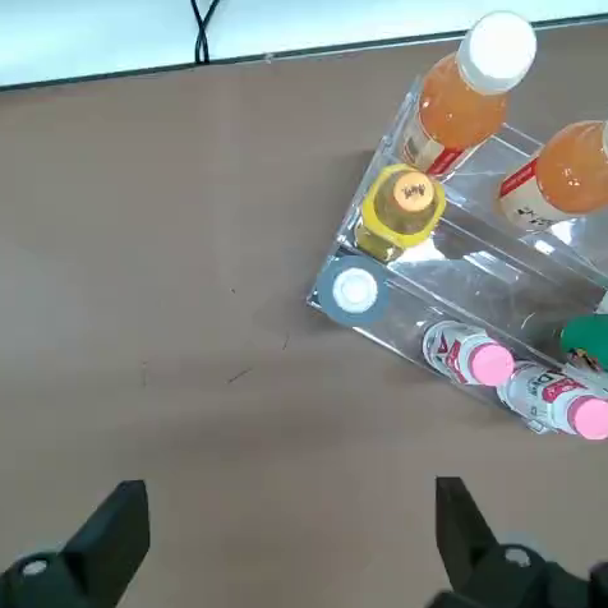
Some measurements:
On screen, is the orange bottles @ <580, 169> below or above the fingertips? above
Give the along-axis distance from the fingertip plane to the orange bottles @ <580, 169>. 178 millimeters
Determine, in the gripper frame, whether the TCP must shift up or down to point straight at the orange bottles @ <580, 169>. up
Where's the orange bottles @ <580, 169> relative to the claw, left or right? right
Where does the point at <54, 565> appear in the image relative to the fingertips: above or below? below
